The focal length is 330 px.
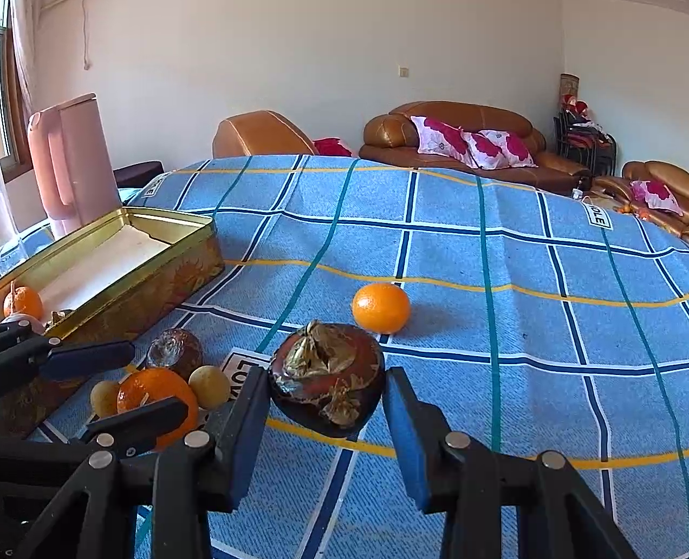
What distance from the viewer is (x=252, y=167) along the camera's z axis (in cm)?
43.1

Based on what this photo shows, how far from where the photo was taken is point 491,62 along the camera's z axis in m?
2.633

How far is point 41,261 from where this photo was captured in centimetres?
26.6

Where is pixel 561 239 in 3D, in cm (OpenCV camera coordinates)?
(23.1, -4.4, 29.8)

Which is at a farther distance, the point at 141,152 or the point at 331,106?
the point at 331,106

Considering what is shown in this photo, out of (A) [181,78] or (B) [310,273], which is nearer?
(B) [310,273]

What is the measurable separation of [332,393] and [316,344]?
0.018 metres

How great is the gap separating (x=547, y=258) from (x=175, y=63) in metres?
2.571

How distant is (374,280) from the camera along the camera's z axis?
0.941 feet

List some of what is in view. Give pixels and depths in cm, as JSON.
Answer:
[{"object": "pink kettle", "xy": [71, 161], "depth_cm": 33.5}, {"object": "lone orange", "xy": [381, 308], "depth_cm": 22.2}, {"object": "dark reddish mangosteen", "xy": [329, 377], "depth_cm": 10.6}]

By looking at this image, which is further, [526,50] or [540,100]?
[540,100]

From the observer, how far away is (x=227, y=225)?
364mm

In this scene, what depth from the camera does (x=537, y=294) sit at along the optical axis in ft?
0.840

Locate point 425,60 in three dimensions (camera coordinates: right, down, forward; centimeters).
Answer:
(75.3, -196.4, 245.2)

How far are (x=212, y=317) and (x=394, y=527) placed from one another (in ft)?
0.649

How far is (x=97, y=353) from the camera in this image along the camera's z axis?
0.134 meters

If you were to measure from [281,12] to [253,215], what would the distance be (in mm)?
2479

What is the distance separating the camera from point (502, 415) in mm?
165
